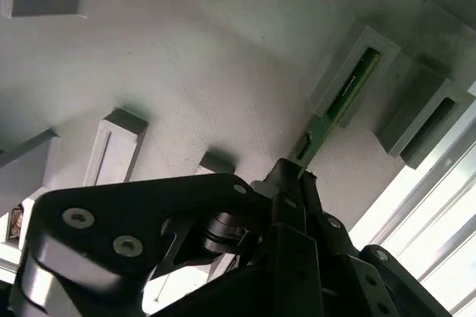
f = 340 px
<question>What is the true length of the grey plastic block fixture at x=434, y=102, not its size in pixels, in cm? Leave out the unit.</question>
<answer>3.4</answer>
